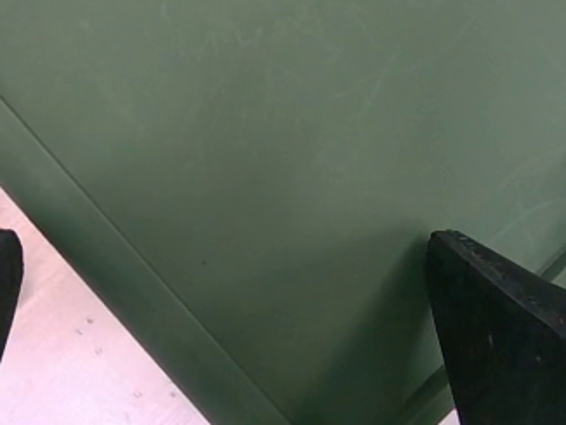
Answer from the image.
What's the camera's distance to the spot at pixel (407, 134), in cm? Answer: Measured from the camera, the spot at pixel (407, 134) is 15 centimeters away.
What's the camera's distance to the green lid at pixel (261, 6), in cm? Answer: Measured from the camera, the green lid at pixel (261, 6) is 14 centimeters away.
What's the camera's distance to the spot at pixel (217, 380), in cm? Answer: Measured from the camera, the spot at pixel (217, 380) is 14 centimeters away.
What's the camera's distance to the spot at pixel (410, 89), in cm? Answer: Measured from the camera, the spot at pixel (410, 89) is 15 centimeters away.
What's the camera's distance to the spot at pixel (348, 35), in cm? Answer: Measured from the camera, the spot at pixel (348, 35) is 15 centimeters away.
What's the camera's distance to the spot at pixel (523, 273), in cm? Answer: Measured from the camera, the spot at pixel (523, 273) is 12 centimeters away.
